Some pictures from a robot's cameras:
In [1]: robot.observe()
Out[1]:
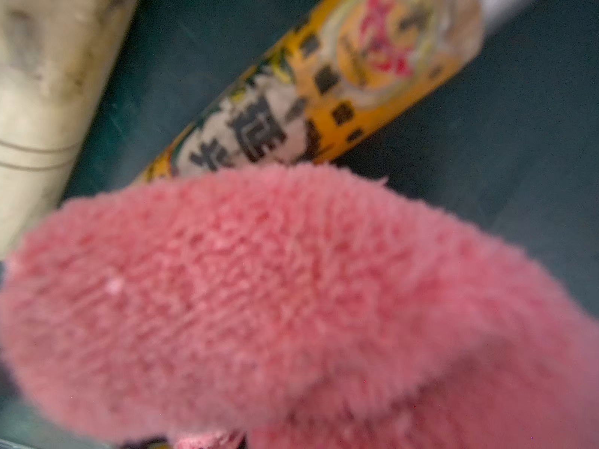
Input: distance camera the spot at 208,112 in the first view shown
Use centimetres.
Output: About 5.8 cm
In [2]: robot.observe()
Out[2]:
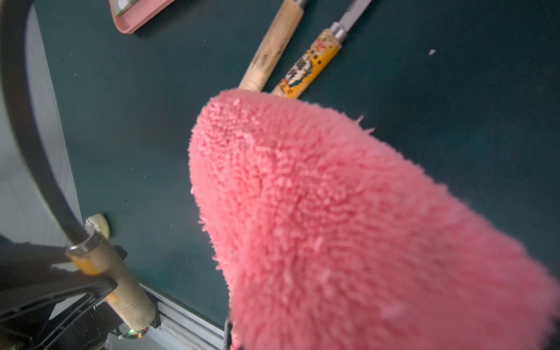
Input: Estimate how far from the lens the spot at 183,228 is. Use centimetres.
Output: About 35.3 cm
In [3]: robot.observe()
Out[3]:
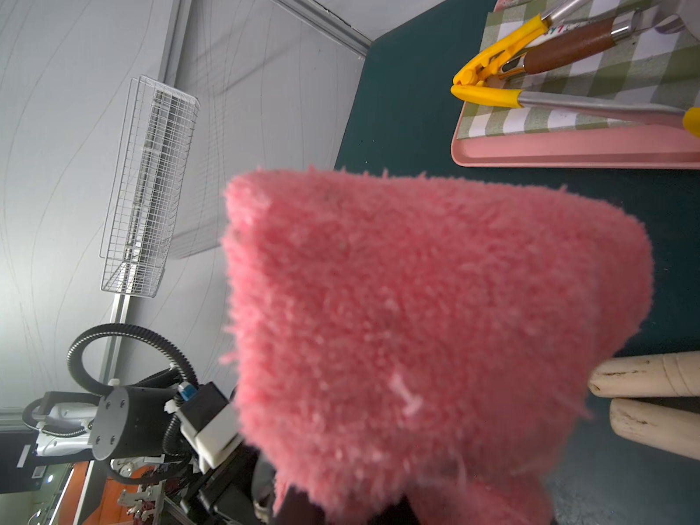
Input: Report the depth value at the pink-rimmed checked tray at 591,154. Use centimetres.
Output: About 26.3 cm
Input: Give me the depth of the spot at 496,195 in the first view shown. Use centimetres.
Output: About 6.7 cm
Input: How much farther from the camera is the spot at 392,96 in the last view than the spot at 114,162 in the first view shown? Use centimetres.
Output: 50.4 cm
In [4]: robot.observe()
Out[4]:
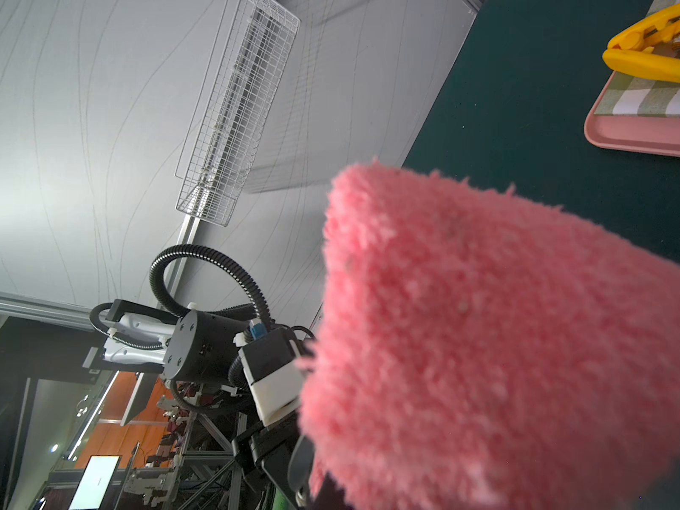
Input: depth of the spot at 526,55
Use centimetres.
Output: About 43.7 cm
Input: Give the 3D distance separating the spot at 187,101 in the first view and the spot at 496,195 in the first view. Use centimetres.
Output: About 8.5 cm
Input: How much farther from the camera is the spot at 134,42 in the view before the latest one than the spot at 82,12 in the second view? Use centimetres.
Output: 14.4 cm
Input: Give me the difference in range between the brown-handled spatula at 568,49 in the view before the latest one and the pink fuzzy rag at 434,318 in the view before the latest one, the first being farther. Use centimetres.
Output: About 21.6 cm
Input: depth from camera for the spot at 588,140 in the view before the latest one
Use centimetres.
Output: About 26.7 cm
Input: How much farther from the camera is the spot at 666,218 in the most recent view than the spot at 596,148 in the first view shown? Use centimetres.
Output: 16.2 cm
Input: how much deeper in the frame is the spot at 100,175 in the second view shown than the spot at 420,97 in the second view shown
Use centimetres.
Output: About 32.3 cm
